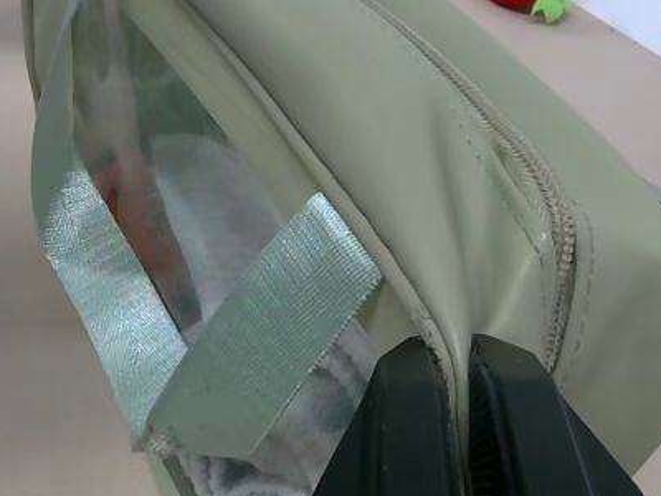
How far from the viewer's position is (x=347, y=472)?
0.068 meters

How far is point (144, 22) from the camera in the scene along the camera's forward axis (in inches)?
6.49

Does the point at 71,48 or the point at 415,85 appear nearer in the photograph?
the point at 415,85

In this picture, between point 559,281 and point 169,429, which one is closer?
point 559,281

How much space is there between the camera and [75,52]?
20.0 cm

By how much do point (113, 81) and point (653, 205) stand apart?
0.503 feet

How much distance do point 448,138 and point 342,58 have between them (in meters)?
0.026

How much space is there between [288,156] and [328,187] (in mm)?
15

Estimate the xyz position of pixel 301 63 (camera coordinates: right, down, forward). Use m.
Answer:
(-0.005, -0.034, 0.123)

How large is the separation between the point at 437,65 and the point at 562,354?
0.063 m

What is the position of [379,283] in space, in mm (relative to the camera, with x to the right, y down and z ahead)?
(8, 6, 101)

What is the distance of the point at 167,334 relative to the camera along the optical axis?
0.187m

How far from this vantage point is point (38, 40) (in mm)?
229

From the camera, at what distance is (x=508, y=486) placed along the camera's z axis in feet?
0.208

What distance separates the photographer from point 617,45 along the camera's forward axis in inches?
25.24

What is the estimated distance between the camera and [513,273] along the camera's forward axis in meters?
0.098

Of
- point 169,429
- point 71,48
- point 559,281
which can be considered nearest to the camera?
point 559,281

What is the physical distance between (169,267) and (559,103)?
0.401 feet

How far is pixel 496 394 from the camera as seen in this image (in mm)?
74

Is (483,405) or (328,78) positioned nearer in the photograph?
(483,405)

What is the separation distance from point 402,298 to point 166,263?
12.5cm

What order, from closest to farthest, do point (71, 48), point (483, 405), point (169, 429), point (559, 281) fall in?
point (483, 405), point (559, 281), point (169, 429), point (71, 48)

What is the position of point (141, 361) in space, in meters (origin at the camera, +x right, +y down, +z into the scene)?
(-0.052, 0.032, 0.185)
